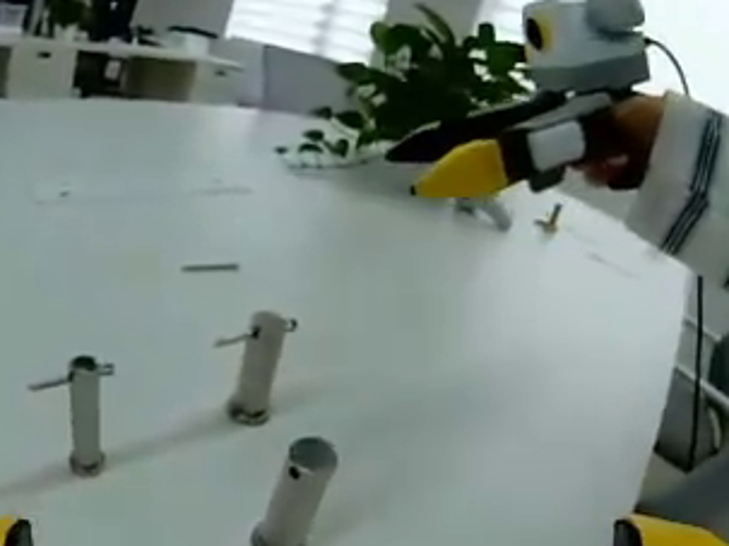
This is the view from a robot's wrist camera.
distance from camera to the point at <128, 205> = 50.1 centimeters
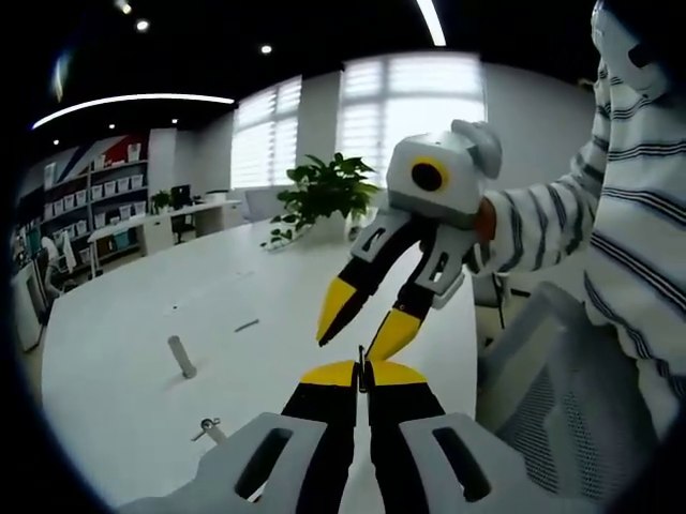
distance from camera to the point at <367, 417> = 21.8 centimeters
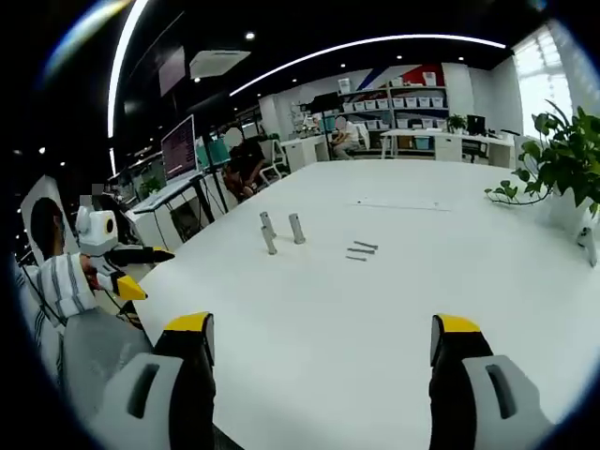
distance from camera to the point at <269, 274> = 35.7 centimeters
